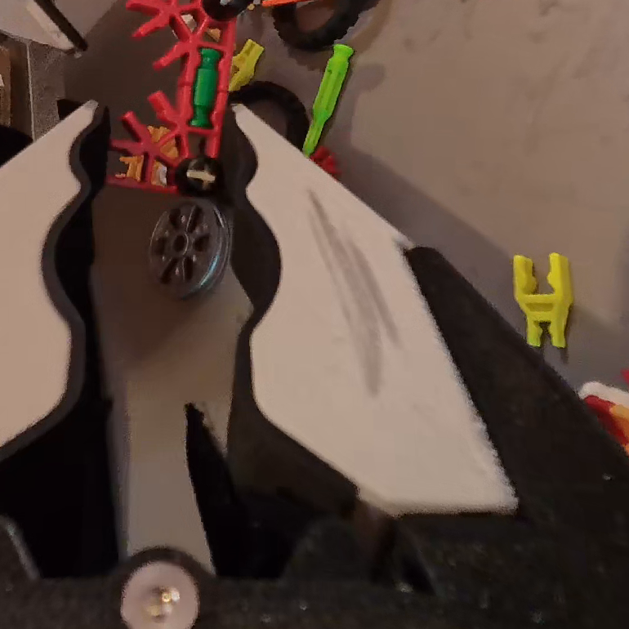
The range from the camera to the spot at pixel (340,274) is 93 millimeters.
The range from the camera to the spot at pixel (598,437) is 81 millimeters.
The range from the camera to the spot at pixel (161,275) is 235 millimeters.
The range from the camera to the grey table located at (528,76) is 168 millimeters.
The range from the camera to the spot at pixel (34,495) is 71 millimeters.
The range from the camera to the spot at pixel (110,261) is 262 millimeters.
